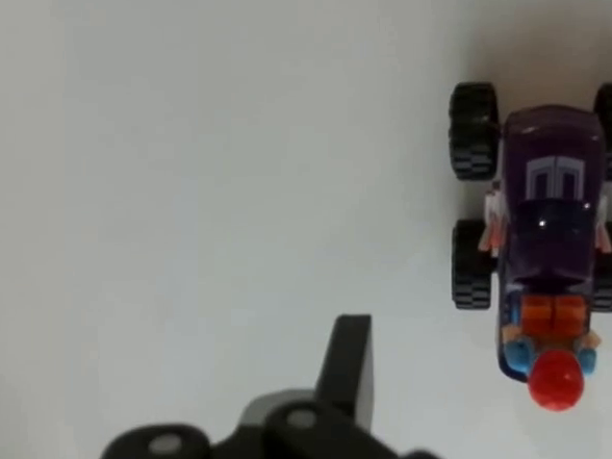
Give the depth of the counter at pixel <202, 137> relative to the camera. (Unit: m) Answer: approx. 0.246 m
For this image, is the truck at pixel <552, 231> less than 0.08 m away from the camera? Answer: no
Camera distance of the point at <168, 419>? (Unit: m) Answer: approx. 0.285 m
